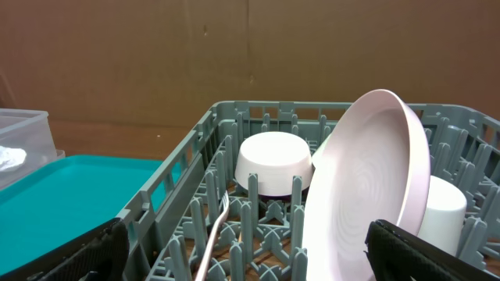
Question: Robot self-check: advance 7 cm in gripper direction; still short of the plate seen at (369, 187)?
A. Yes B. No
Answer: A

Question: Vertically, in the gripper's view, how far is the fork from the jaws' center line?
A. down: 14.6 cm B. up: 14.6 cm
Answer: A

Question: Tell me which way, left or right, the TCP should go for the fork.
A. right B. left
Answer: B

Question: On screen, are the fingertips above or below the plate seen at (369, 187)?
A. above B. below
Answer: B

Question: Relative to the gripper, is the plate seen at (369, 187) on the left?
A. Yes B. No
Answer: B

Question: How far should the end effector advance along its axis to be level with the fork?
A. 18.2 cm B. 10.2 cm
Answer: B

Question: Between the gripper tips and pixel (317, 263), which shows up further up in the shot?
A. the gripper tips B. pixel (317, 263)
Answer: A

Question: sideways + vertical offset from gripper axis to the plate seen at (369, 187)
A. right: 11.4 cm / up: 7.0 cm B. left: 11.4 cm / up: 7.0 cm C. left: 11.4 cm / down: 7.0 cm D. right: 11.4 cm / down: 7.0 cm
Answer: D

